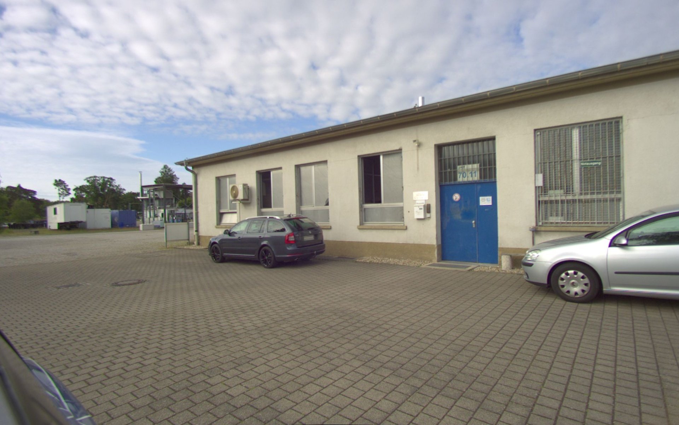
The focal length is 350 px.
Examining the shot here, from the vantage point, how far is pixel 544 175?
8.23m

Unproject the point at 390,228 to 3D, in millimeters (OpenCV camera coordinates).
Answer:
(1732, 512, 10858)

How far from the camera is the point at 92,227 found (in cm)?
5073

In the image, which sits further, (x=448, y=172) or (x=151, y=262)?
(x=151, y=262)

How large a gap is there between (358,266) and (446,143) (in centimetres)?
412

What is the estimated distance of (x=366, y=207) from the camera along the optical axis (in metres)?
11.6

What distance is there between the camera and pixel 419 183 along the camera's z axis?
33.2 ft

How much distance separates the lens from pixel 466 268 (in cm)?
953

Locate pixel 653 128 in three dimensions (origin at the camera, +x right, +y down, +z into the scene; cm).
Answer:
(627, -157, 694)

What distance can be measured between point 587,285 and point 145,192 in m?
66.7

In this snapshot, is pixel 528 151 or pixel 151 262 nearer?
pixel 528 151

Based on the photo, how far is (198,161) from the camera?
1640cm

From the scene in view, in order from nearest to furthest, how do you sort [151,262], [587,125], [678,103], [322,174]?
[678,103], [587,125], [322,174], [151,262]

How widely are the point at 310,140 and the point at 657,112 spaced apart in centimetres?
888

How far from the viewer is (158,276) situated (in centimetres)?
1062

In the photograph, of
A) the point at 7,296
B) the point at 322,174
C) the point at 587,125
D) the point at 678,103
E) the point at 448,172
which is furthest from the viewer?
the point at 322,174

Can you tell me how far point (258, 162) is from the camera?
48.1 ft

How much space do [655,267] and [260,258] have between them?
8495mm

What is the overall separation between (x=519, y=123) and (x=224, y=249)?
904 centimetres

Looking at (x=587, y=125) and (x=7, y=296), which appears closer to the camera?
(x=587, y=125)

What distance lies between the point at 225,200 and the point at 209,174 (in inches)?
62.3

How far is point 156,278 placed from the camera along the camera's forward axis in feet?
33.9

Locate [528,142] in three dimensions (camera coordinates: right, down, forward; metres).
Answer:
(4.56, -1.58, 8.30)
